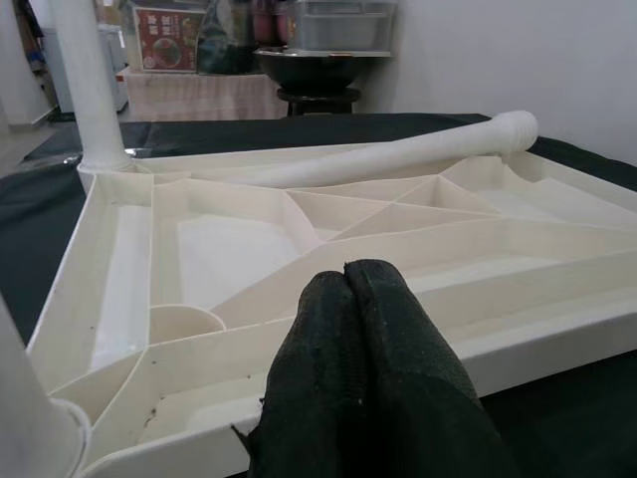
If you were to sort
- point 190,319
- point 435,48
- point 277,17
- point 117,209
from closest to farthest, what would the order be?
point 190,319 → point 117,209 → point 435,48 → point 277,17

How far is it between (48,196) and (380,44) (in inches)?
37.19

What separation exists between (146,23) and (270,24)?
15.02 inches

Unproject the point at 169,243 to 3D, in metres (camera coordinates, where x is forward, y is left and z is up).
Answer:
(0.311, 0.116, -0.004)

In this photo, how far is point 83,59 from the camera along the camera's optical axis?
354 millimetres

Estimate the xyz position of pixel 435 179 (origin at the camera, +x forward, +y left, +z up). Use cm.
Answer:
(41.4, -11.7, 6.0)

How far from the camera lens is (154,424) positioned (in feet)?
0.540

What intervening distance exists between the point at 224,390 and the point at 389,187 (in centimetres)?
27.2

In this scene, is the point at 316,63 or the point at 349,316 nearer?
the point at 349,316

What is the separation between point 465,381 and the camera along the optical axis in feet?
0.204

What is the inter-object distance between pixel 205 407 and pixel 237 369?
0.021 meters

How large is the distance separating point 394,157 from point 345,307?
38.6cm

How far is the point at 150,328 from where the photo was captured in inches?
7.26

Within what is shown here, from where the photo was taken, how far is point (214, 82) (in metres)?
1.281

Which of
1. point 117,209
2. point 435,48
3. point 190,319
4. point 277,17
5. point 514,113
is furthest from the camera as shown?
point 277,17

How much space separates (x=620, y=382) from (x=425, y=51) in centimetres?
93.1

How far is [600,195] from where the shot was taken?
1.331 feet

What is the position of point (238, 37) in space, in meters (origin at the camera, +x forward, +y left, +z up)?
(1.281, 0.263, 0.640)

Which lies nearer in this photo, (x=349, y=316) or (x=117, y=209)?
(x=349, y=316)

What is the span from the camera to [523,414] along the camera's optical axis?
0.657 feet

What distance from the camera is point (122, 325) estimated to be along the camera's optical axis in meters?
0.220

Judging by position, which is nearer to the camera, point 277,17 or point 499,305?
point 499,305

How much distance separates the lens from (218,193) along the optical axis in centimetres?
36.3
